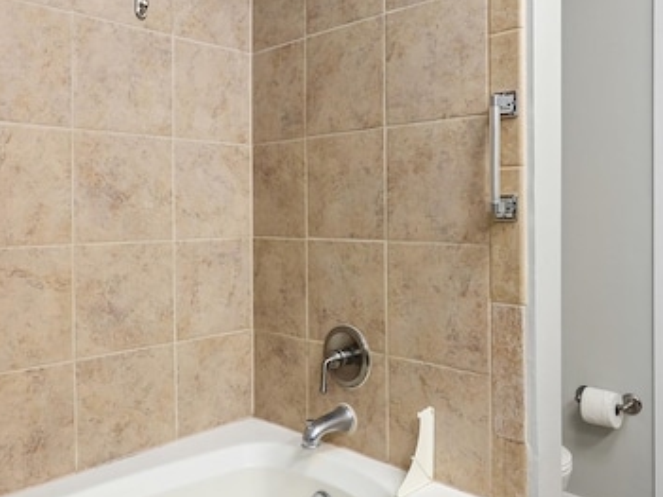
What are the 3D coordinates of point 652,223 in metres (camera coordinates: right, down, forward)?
(1.00, -0.08, 1.94)

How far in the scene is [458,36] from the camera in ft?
4.18

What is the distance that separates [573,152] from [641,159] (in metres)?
0.22

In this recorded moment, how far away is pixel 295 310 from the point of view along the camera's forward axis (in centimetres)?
165

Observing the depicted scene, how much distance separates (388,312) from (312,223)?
12.5 inches

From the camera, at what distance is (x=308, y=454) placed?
1.53 metres

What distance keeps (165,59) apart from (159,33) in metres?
0.07

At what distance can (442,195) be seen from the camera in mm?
1321

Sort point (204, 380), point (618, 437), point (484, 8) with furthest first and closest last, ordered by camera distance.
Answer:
point (618, 437), point (204, 380), point (484, 8)

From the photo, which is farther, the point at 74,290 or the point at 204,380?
the point at 204,380

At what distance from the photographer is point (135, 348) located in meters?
1.51

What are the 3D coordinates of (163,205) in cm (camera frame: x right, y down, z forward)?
(-43, -11, 154)

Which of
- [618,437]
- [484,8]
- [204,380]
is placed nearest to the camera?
[484,8]

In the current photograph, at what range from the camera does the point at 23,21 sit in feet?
4.17

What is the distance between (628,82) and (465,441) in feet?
4.33

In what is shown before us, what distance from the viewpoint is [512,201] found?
3.96 feet

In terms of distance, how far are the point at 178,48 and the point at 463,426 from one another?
1.14m

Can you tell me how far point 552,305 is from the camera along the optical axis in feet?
4.15

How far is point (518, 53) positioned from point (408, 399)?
781 mm

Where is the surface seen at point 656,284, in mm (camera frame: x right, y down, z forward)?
(1007, 108, 1932)

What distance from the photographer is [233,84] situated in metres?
1.68

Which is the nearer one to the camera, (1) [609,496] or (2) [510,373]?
(2) [510,373]

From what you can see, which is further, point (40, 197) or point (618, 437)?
point (618, 437)
